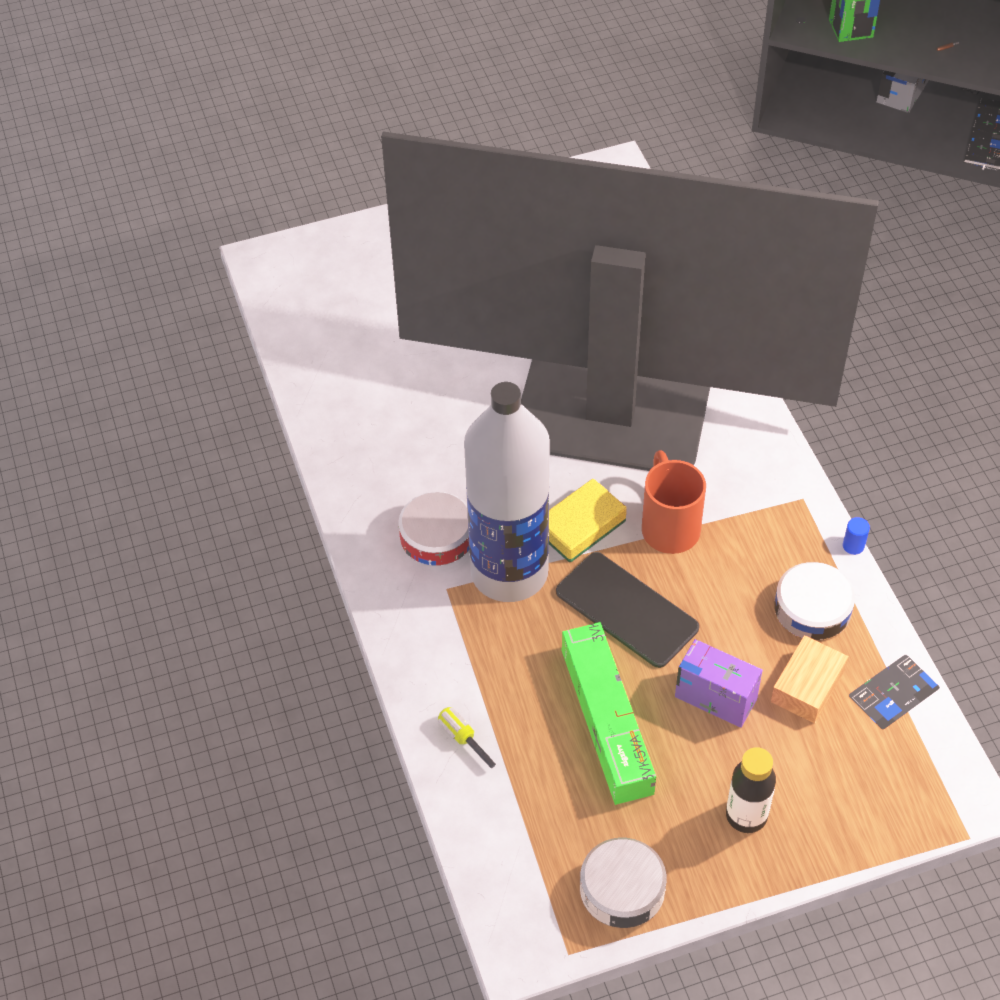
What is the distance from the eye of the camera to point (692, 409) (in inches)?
86.39

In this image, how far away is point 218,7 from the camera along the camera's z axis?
13.079 ft

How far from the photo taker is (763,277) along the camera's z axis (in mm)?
1971

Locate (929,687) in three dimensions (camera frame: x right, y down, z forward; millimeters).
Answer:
(462, 201, 1972)

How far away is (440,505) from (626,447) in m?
0.24

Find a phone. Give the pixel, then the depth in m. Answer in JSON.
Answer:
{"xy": [628, 609], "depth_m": 2.029}

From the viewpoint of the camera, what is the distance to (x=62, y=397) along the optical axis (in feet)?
10.95

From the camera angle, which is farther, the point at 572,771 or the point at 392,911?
the point at 392,911

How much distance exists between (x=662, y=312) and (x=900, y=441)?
1313 millimetres

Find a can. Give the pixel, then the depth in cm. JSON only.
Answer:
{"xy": [622, 882], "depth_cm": 180.7}

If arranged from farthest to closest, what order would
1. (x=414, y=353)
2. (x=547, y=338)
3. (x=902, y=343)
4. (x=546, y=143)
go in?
1. (x=546, y=143)
2. (x=902, y=343)
3. (x=414, y=353)
4. (x=547, y=338)

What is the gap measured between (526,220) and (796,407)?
141.7 cm

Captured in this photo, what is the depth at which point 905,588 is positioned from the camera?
10.047ft

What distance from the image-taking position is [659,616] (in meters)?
2.02

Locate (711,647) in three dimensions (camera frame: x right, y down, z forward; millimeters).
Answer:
(223, 155, 1934)

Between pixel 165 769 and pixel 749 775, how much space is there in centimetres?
134.2

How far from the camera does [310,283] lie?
2.34 metres

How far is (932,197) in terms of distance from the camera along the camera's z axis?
3607 millimetres

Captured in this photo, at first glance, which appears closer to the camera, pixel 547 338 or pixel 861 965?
pixel 547 338
